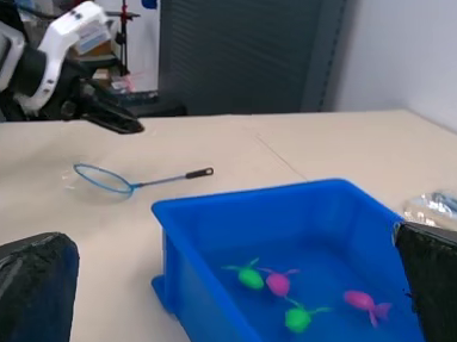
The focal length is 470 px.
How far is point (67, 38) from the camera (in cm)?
44.4
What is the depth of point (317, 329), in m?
0.352
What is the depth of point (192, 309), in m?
0.321
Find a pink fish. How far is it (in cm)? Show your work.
Position in the image: (358, 299)
Opposite edges: (344, 298), (386, 317)
Span in pixels = sqrt((386 - 344)^2 + (317 - 298)^2) = 46 px
Real span: about 3.6 cm
Distance = focal length * real span / span in pixels = 470 * 3.6 / 46 = 36.8 cm
